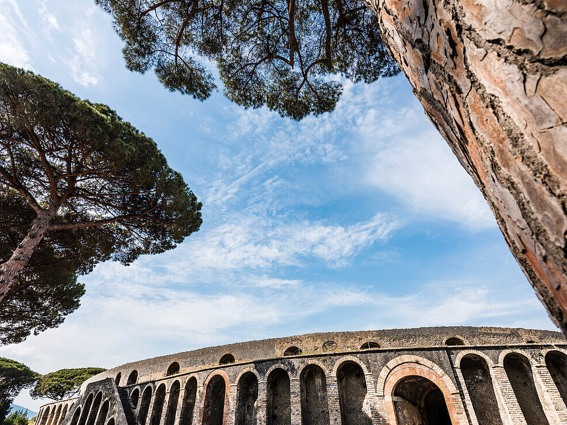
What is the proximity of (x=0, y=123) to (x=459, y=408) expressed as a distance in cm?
1811

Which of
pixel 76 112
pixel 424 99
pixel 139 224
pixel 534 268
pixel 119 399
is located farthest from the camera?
pixel 119 399

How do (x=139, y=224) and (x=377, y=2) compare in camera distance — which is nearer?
(x=377, y=2)

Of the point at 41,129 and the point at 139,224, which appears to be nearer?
the point at 41,129

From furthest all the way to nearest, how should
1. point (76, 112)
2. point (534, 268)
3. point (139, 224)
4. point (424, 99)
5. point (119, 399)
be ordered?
point (119, 399) → point (139, 224) → point (76, 112) → point (424, 99) → point (534, 268)

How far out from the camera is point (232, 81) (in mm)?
8277

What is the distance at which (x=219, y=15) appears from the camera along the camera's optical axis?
292 inches

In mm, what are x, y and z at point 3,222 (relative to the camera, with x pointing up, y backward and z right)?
(-408, -11713, -11292)

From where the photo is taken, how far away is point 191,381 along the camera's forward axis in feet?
52.7

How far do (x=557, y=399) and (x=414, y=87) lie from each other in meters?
15.1

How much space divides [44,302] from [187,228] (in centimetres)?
845

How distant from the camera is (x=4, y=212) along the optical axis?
1163cm

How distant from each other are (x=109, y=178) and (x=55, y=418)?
30.1 meters

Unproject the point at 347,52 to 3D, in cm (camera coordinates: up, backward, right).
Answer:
(434, -786, 175)

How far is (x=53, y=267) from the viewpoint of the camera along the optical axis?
41.9 feet

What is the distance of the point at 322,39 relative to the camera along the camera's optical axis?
25.5ft

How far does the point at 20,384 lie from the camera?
3278cm

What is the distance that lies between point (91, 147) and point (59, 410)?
30.8 metres

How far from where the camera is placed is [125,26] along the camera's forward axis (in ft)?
24.4

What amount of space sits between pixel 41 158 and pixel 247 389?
1316 cm

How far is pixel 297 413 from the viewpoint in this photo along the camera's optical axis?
11.9 metres

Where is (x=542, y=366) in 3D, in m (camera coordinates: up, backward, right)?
(-5.90, -11.08, 9.96)

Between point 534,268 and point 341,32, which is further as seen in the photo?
point 341,32
